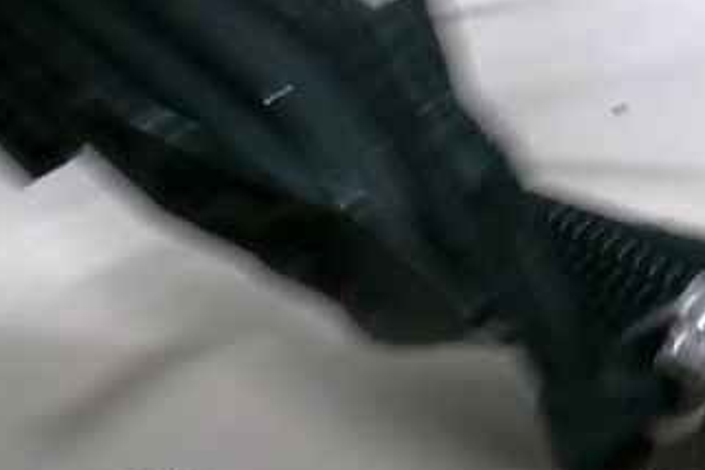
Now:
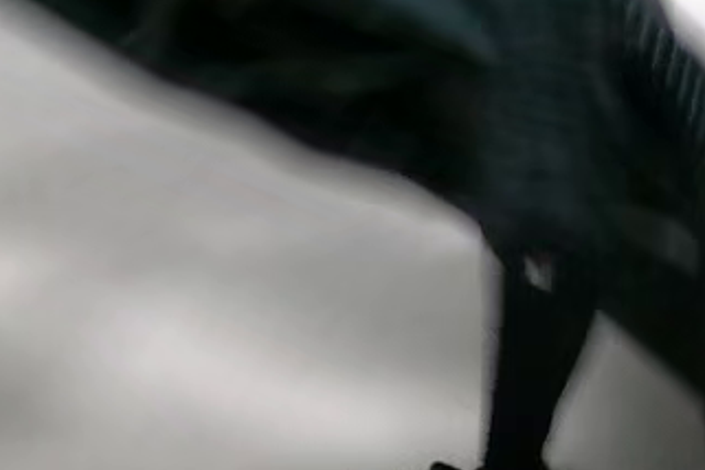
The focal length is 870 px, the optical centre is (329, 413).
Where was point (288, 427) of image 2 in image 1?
hidden
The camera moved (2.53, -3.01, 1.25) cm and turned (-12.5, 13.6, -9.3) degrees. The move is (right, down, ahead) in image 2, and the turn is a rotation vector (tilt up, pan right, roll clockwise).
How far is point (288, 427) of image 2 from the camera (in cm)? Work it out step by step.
Same point in image 1: hidden, so can't triangulate
Depth by eye ≈ 14.2 cm
